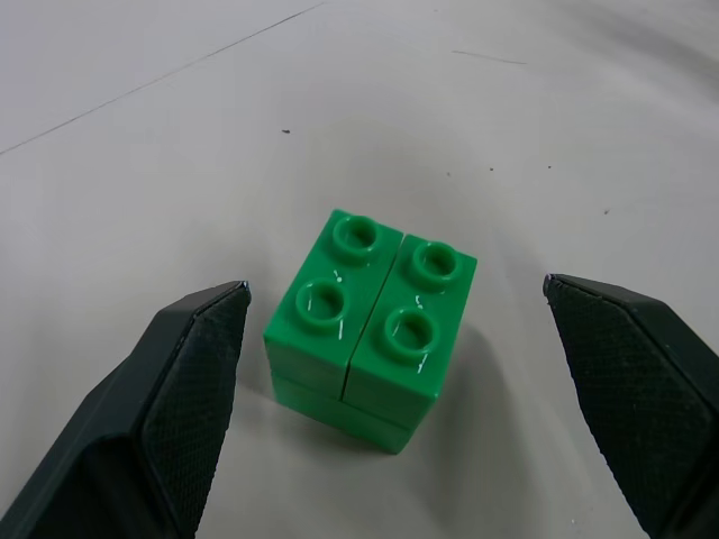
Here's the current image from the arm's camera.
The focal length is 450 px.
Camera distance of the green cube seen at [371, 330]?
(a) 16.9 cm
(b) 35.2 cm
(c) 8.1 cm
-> c
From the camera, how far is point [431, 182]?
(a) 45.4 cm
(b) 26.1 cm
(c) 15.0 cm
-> c
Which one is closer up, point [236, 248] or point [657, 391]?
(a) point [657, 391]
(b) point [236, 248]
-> a
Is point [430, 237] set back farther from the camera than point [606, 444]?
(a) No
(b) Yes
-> b
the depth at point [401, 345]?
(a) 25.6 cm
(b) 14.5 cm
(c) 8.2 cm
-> c
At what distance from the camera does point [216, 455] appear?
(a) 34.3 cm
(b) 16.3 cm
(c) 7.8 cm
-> c
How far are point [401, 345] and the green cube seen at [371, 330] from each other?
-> 0.6 cm
